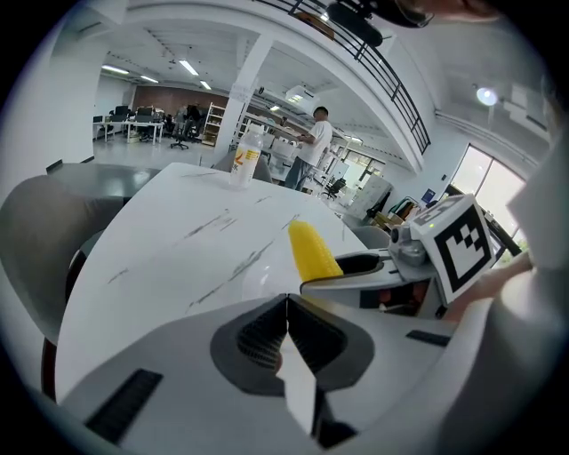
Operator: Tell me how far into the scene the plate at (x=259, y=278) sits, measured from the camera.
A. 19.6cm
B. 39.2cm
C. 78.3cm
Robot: A
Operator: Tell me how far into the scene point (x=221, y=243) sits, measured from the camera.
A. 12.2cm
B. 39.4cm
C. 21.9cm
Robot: C
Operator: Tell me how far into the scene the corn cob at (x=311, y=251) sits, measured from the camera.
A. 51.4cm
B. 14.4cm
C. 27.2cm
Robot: B
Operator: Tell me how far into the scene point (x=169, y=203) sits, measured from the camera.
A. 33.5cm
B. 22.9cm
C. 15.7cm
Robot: B
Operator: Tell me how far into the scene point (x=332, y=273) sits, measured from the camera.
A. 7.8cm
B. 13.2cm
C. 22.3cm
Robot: B
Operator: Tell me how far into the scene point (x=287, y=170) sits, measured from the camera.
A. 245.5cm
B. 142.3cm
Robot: A
